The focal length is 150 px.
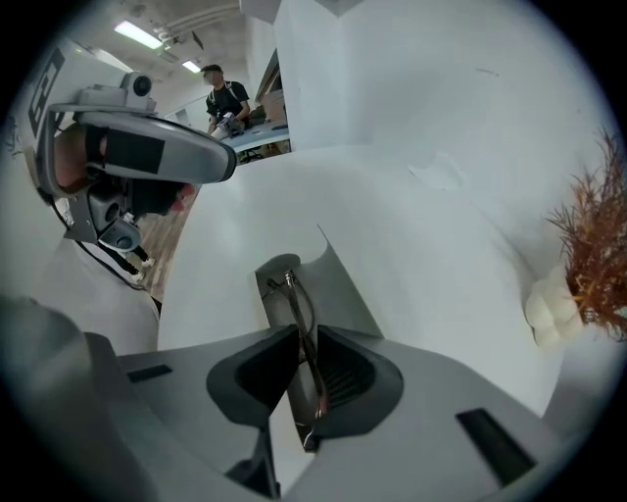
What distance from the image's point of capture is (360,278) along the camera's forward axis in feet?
0.510

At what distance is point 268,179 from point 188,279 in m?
0.265

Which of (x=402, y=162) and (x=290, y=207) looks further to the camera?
(x=402, y=162)

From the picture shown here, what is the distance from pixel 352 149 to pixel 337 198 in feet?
0.998

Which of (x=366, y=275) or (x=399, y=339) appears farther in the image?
(x=366, y=275)

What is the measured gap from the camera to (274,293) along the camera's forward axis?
151mm

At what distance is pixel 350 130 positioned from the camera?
0.544 meters

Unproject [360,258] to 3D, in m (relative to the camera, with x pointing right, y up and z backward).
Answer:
(0.058, -0.008, -0.172)

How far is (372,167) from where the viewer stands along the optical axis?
326mm

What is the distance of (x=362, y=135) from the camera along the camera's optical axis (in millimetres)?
488

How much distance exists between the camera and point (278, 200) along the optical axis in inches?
10.24

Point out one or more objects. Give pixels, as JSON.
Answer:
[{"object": "thin-framed glasses", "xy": [297, 300]}, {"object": "case", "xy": [338, 289]}]

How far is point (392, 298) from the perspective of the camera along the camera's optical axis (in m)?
0.139

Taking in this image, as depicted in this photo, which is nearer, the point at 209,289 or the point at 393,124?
the point at 209,289

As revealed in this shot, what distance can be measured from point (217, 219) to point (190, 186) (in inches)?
6.99

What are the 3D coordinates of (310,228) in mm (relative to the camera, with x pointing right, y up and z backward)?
(-3, 33, -208)

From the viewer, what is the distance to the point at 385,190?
0.843 feet

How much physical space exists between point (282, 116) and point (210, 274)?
2249mm
